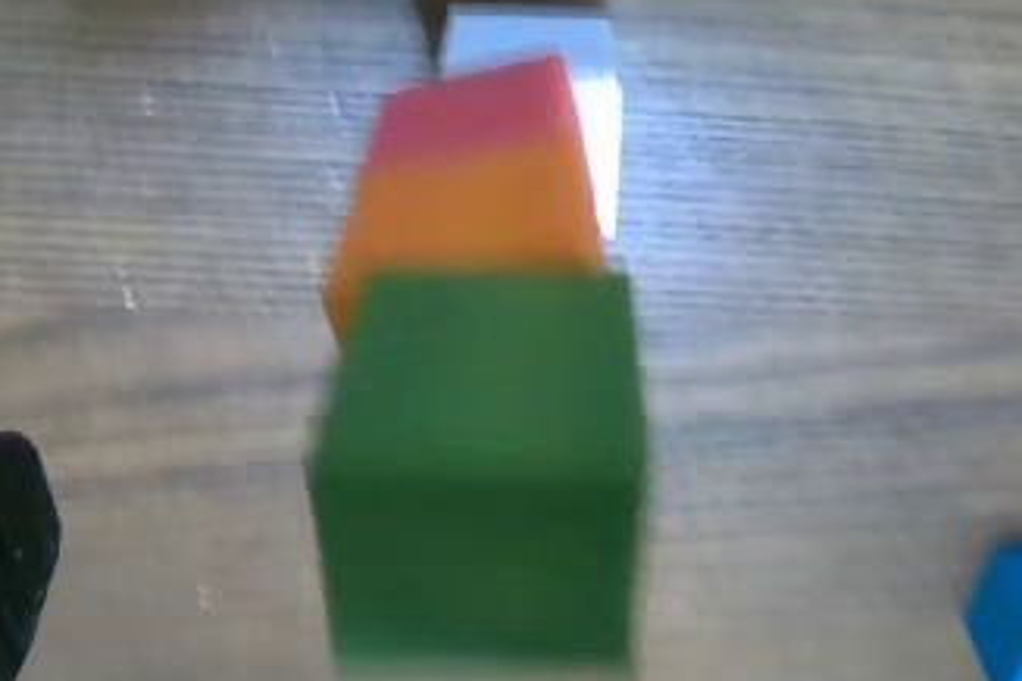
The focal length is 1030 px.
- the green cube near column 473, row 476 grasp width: 2.5 cm
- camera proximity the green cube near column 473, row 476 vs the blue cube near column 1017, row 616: the green cube
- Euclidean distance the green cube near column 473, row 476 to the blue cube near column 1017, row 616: 18.8 cm
